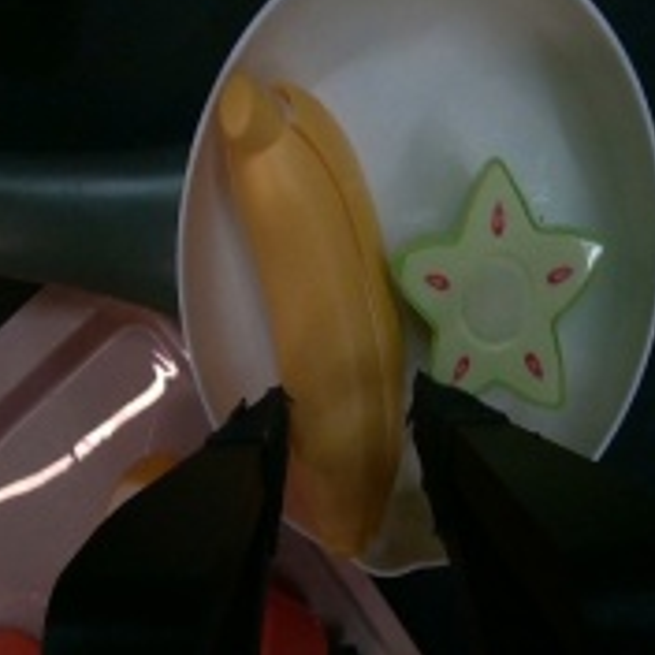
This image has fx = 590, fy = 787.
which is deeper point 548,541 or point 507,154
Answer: Point 507,154
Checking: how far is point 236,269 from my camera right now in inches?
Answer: About 5.5 in
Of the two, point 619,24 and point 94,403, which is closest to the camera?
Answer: Point 619,24
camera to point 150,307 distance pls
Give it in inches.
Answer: About 5.8 in
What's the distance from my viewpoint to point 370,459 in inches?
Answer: About 5.4 in
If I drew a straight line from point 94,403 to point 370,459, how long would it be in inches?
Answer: About 3.6 in
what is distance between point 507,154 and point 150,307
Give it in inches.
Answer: About 3.6 in
